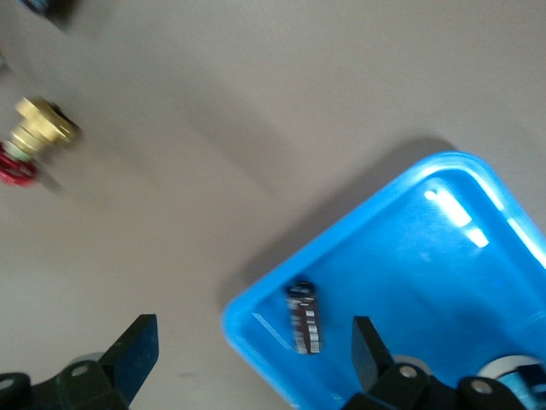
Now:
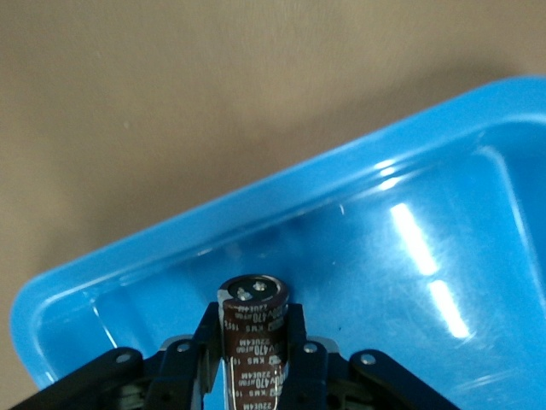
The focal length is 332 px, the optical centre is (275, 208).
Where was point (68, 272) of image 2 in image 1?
[247, 296]
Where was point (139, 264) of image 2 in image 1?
[281, 283]
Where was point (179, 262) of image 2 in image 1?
[293, 276]
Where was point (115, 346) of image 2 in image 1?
[270, 330]
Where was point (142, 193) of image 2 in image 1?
[264, 247]
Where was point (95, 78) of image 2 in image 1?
[227, 199]
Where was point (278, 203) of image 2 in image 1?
[339, 238]
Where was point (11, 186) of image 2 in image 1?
[195, 262]
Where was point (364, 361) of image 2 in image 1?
on the gripper
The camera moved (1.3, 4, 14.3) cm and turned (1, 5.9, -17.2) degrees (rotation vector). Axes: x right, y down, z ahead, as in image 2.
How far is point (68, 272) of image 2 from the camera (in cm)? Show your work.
Same point in image 1: (247, 296)
Lens distortion: small
Without the rotation = (247, 296) rotated by (-1, -5.9, 17.2) degrees = (186, 286)
Disparity in x = 186 - 68 = 118 px
Pixels from centre = 186 - 275 = -89 px
Depth = (focal length × move right - pixels from centre × move ahead) / disparity = (332 × 1.3 - (-89) × 14.3) / 118 = (431.6 - (-1272.7)) / 118 = 1704.3 / 118 = 14.4 cm
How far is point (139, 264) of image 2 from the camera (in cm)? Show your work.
Same point in image 1: (281, 283)
Lens distortion: small
Without the rotation = (281, 283) rotated by (-1, -5.9, 17.2) degrees = (224, 283)
Disparity in x = 224 - 139 = 85 px
Pixels from centre = 224 - 275 = -51 px
Depth = (focal length × move right - pixels from centre × move ahead) / disparity = (332 × 1.3 - (-51) × 14.3) / 85 = (431.6 - (-729.3)) / 85 = 1160.9 / 85 = 13.7 cm
